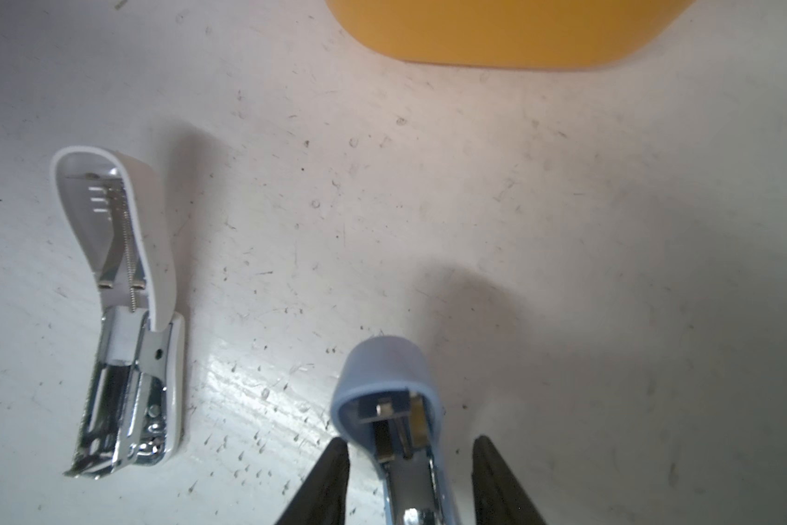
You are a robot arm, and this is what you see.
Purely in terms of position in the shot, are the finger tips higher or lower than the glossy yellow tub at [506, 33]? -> Lower.
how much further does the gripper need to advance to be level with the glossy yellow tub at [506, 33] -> 2.6 inches.
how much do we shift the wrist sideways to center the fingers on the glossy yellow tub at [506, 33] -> Right 1.3 inches.
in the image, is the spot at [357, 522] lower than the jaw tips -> Yes.
